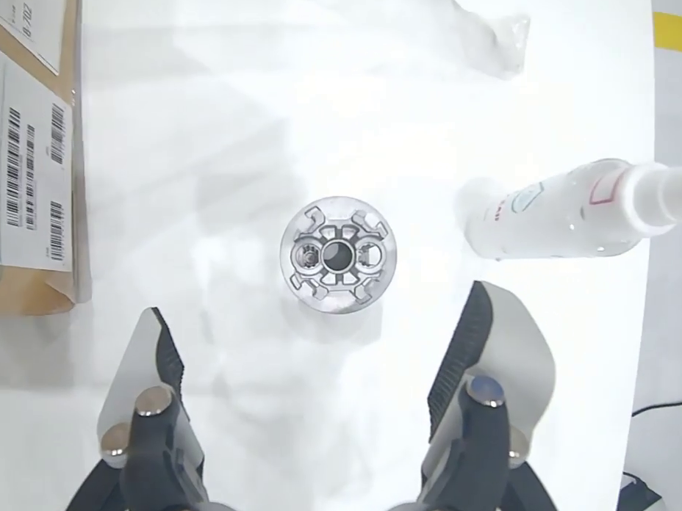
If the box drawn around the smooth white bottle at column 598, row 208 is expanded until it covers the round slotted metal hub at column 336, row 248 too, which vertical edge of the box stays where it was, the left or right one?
Right.
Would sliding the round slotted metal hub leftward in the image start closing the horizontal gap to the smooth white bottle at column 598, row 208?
No.
